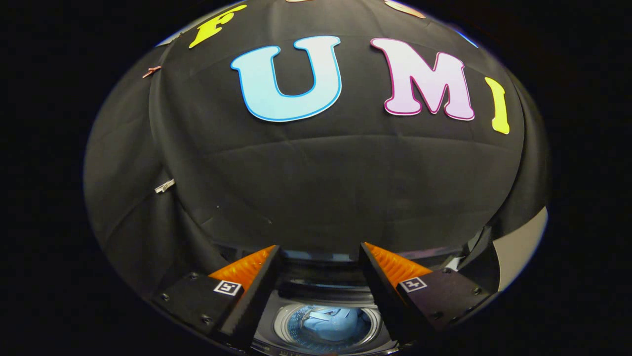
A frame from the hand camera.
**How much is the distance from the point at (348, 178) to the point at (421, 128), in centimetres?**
About 30.1 cm, straight-line.

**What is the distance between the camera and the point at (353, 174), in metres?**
Estimated at 0.486 m.

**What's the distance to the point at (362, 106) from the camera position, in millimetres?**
Depth: 387 mm.

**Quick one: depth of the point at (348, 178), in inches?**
It's about 19.4 in away.

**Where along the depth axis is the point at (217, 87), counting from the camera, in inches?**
About 14.8 in.

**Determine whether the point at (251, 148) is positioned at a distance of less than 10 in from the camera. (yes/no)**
No.

